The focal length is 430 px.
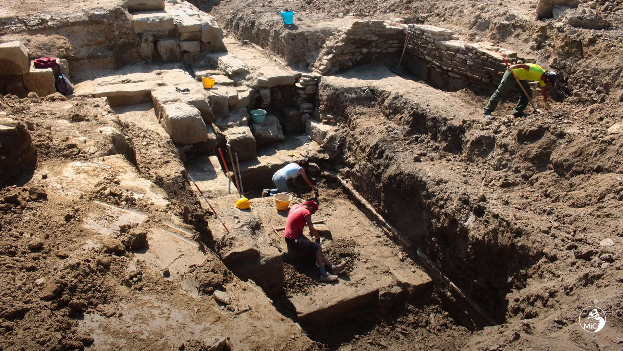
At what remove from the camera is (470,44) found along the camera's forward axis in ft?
25.7

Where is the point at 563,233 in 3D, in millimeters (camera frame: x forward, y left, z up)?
(4504, -2634, -610)

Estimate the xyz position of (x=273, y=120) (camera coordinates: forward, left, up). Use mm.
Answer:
(8750, 769, 1119)

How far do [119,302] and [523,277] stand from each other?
12.9 ft

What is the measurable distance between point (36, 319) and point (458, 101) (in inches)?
264

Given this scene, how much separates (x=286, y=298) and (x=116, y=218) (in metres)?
2.43

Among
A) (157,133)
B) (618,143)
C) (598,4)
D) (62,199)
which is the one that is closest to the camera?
(62,199)

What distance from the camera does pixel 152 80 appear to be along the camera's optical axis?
25.1 ft

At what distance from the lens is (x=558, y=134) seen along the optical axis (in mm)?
5477

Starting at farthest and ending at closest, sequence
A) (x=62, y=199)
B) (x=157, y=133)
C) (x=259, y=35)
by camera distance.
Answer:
1. (x=259, y=35)
2. (x=157, y=133)
3. (x=62, y=199)

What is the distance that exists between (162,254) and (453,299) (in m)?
3.81

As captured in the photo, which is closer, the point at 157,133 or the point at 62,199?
the point at 62,199

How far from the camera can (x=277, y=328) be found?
3.33 metres

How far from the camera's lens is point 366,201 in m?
7.30

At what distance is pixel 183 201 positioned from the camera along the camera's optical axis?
4.75 metres

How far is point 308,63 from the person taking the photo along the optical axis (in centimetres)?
955

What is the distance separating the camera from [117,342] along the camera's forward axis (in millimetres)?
2551

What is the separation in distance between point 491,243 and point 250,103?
17.7ft

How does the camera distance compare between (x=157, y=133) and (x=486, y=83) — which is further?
(x=486, y=83)

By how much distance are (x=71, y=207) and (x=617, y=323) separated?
14.2 feet

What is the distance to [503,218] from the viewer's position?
489 cm

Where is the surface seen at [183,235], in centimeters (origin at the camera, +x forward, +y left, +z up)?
(365, 109, -51)

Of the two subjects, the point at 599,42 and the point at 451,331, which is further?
the point at 599,42
